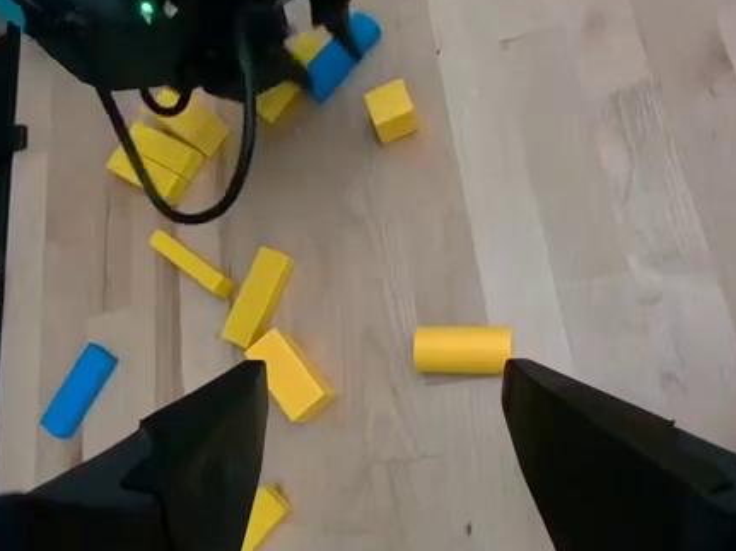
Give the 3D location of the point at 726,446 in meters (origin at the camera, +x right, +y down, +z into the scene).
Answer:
(0.206, 0.099, 0.326)

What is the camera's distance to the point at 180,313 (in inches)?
17.03

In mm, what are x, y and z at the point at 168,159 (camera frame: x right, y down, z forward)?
(-169, -98, 459)

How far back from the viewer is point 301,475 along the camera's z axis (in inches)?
14.84

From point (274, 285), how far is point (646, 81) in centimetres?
29.9

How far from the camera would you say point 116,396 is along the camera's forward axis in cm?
42.7

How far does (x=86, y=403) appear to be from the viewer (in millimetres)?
426

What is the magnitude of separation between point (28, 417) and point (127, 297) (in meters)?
0.13

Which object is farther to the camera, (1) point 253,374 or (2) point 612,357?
(2) point 612,357

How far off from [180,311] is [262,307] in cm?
7.9

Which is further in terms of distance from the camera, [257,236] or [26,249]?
[26,249]

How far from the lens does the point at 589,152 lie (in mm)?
391

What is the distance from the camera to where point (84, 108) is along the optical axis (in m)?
0.52

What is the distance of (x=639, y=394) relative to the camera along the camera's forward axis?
344mm

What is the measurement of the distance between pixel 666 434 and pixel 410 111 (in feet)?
1.17

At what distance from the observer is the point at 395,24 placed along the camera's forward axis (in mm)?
458

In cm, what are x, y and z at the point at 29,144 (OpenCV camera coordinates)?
(-33.2, -12.9, 52.3)

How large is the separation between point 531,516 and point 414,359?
0.12 metres

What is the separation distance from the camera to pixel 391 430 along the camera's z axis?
1.219 feet

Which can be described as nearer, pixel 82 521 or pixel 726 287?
pixel 82 521

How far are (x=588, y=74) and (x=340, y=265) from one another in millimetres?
225

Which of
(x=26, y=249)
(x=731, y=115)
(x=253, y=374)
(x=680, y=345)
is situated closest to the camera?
(x=253, y=374)

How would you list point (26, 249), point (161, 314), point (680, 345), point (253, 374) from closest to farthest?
point (253, 374)
point (680, 345)
point (161, 314)
point (26, 249)
